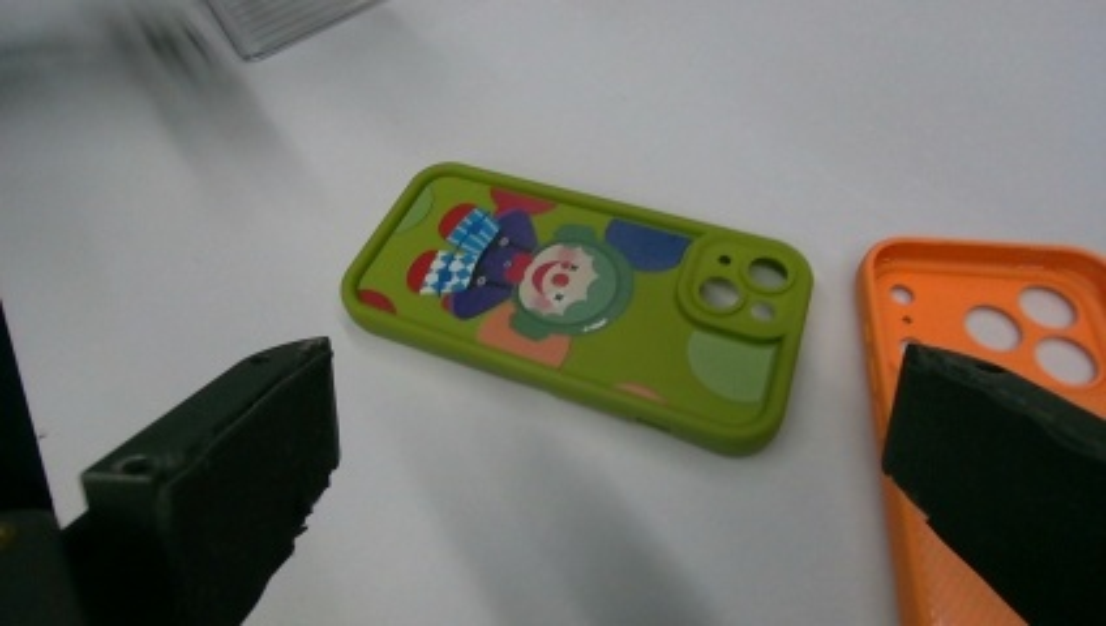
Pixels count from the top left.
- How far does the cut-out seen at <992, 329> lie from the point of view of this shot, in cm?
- 17.9 cm
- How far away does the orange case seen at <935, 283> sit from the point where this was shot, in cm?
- 18.8 cm
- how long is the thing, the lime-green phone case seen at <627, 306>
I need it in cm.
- 15.0 cm
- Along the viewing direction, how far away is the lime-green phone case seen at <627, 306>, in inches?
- 7.2 in
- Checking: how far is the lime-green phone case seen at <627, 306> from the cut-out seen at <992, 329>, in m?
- 0.116 m
